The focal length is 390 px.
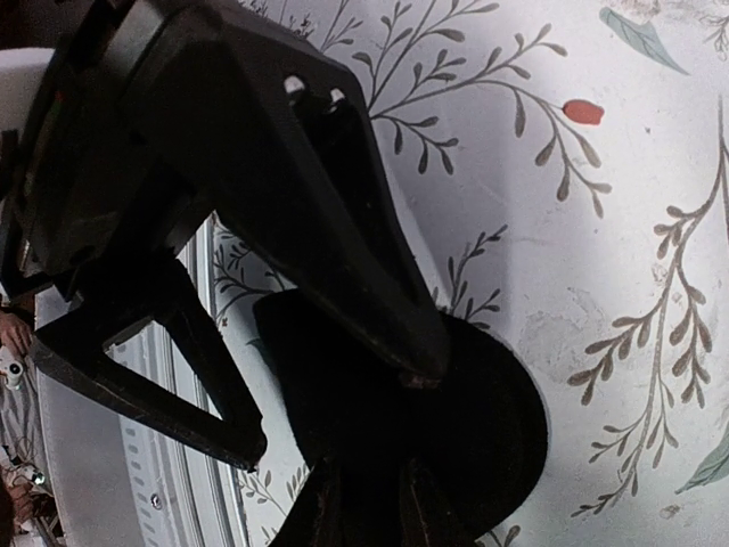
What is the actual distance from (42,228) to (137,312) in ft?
0.165

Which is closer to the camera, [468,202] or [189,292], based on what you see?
[468,202]

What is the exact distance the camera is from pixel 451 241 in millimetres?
104

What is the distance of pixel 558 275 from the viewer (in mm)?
87

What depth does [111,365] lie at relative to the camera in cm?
9.2

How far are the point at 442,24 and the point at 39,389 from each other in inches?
26.13

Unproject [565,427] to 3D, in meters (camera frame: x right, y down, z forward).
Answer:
(0.048, 0.038, 0.081)

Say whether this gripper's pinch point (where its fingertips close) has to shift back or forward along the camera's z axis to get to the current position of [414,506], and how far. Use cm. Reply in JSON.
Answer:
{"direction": "back", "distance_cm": 2.6}

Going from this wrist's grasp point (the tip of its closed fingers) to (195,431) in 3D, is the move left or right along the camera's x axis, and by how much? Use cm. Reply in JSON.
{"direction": "left", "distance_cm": 5.1}

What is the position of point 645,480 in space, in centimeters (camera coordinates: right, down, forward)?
(6.7, 5.0, 6.7)

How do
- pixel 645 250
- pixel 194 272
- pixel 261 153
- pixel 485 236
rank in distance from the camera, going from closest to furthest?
pixel 261 153, pixel 645 250, pixel 485 236, pixel 194 272

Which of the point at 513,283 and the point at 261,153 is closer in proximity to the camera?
the point at 261,153

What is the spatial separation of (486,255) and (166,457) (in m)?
0.192

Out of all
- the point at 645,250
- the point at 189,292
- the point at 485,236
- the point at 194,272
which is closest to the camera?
the point at 645,250

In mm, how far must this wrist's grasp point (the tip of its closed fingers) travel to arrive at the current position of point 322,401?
23

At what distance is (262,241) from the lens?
6.0 cm

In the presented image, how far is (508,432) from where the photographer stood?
3.35 inches

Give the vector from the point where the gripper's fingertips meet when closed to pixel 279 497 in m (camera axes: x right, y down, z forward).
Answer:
(-0.035, 0.034, 0.036)

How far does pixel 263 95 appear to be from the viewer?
0.050 m

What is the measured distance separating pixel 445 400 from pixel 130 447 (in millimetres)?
220

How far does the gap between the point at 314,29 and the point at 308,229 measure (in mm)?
133

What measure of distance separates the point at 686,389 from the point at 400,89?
119 millimetres

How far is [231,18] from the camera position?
4.7cm

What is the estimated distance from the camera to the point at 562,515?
7.7 centimetres

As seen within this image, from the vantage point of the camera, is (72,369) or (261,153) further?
(72,369)

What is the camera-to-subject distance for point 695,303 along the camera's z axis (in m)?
0.067

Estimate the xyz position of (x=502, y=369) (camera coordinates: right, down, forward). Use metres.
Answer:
(0.034, 0.024, 0.090)
